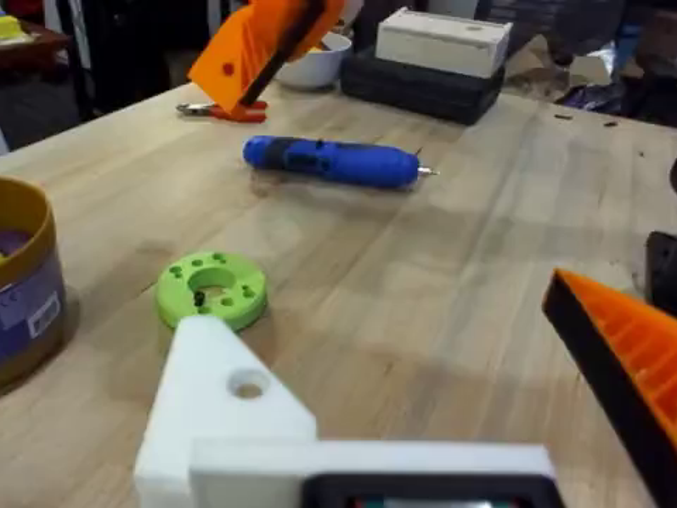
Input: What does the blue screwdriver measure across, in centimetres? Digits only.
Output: 4.3
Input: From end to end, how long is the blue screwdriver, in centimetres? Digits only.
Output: 23.6
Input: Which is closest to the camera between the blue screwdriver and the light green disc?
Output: light green disc
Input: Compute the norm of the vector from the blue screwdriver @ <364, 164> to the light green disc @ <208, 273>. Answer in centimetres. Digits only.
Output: 23.9
